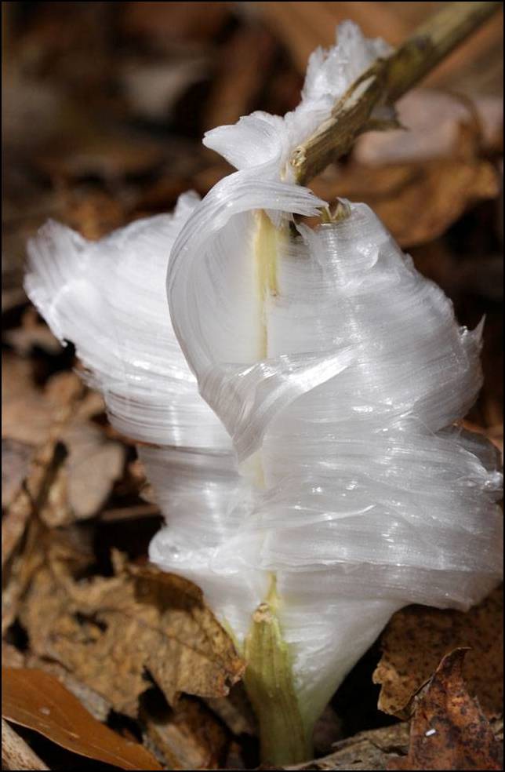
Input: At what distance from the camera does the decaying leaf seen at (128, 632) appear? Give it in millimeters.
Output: 228
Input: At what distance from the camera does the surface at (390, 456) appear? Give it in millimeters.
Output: 193
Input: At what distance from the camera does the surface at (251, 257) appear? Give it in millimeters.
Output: 191
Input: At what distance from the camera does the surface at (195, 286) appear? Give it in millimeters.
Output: 190
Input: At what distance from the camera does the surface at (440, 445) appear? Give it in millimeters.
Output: 196
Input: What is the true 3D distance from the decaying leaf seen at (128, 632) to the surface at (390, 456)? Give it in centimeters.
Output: 6.0
